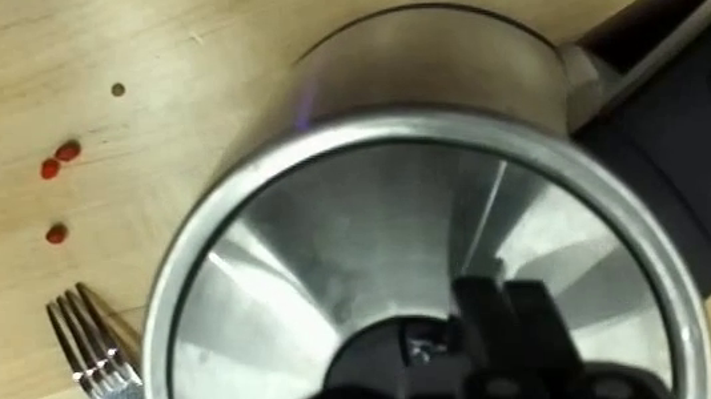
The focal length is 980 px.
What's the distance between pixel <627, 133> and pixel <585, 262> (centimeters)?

I'd say 2.6 centimeters.

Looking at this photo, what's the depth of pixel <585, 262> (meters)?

Pixel <585, 262> sits about 0.187 meters away.

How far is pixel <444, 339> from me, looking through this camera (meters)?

Estimated at 0.185 meters.

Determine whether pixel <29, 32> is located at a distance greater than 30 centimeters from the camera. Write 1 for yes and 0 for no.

1

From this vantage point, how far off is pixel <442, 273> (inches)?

Maybe 7.4 inches.

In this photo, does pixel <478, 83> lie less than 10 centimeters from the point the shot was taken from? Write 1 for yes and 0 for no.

0

